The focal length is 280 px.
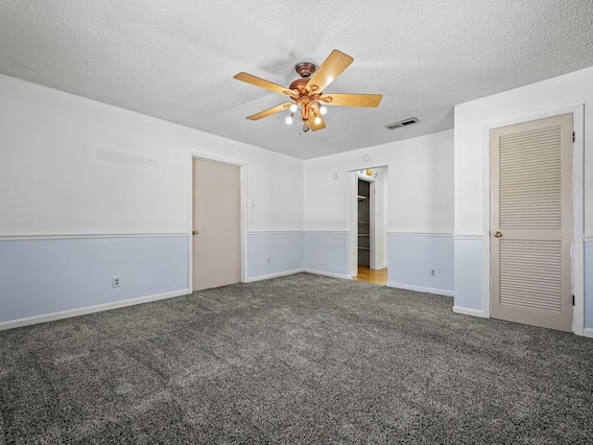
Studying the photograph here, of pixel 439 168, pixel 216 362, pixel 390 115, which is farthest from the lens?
pixel 439 168

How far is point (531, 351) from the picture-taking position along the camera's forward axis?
2.25m

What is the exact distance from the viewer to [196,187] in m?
4.23

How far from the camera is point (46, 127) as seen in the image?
2.85m

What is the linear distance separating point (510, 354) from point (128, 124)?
455cm

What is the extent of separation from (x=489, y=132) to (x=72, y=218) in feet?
15.4

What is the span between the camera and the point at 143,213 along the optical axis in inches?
141

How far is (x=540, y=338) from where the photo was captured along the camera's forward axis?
2497 millimetres

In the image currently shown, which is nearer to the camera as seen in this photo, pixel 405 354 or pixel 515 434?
pixel 515 434

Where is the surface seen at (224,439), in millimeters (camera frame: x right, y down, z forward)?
(-337, 1017, 1295)

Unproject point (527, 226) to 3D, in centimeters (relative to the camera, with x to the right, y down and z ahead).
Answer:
(234, 4, 287)

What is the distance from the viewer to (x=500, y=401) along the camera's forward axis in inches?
63.5

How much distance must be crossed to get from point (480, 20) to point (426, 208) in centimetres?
283

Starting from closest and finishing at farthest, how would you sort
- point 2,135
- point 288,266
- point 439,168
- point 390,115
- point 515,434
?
point 515,434 → point 2,135 → point 390,115 → point 439,168 → point 288,266

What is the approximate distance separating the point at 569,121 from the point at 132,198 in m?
4.75

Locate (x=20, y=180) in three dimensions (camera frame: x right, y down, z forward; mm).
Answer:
(-2753, -421, 2699)

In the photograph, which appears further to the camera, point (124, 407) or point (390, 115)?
point (390, 115)

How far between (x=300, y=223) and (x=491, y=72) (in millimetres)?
3981

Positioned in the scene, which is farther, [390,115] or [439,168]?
[439,168]

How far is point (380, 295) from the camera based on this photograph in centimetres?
408

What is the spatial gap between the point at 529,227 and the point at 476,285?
2.63 feet

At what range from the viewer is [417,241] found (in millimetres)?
4476

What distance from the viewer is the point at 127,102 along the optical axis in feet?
10.5
